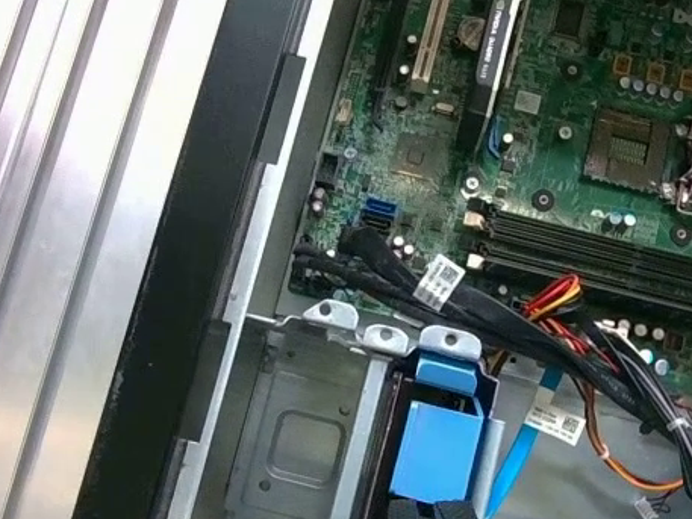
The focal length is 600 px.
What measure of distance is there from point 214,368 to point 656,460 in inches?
9.89

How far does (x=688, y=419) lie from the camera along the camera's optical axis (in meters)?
0.25

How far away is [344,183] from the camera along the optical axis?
321 mm

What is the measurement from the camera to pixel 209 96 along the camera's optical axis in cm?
16.5

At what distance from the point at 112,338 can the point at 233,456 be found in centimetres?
9.5

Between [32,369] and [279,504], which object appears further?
[32,369]

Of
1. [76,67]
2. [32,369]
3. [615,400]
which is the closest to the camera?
[615,400]

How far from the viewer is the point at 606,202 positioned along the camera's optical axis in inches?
12.25

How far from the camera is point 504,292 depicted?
295 mm

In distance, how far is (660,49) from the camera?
12.72 inches

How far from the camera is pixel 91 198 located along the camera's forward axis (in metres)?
0.35

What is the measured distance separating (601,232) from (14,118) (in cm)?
33.5

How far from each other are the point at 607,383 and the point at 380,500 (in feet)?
0.41

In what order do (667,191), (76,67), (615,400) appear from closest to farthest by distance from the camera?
(615,400) < (667,191) < (76,67)

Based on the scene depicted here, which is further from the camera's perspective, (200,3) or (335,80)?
(200,3)

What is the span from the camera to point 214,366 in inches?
6.23

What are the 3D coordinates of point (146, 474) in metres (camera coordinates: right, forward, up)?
(-0.049, 0.149, -0.053)

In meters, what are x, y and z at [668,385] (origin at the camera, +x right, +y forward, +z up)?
(0.166, 0.293, -0.064)

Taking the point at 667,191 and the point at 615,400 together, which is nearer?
the point at 615,400

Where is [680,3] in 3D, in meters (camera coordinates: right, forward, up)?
(0.186, 0.327, 0.142)

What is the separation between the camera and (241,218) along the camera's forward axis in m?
0.16

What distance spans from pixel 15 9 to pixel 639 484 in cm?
43.3

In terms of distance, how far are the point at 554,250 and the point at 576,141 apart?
0.208 ft
